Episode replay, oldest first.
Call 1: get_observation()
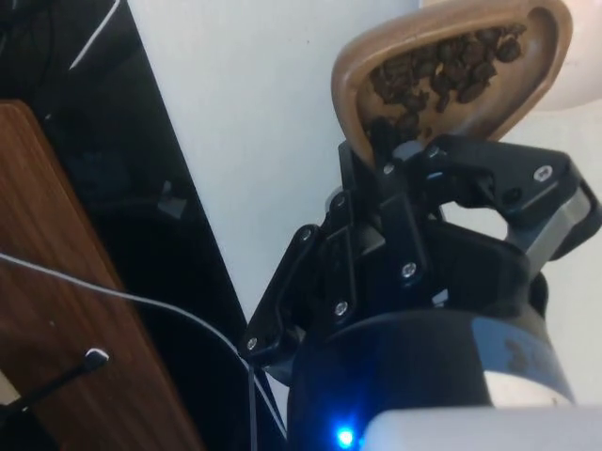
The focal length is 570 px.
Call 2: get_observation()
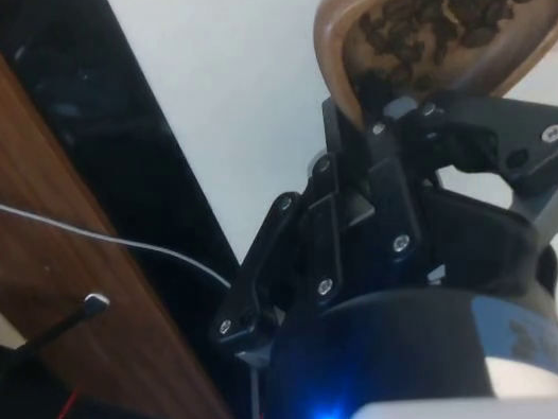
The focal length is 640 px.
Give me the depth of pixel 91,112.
0.608 meters.
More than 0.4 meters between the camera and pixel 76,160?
Yes.
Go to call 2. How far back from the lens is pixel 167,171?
0.622 meters.
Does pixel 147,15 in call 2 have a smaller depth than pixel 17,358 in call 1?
Yes.
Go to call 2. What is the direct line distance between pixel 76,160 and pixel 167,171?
0.125 meters.
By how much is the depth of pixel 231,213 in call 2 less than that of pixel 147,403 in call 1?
0.336 meters.
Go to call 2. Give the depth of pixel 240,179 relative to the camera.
0.531 meters.
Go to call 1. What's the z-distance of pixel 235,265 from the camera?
0.560 meters.
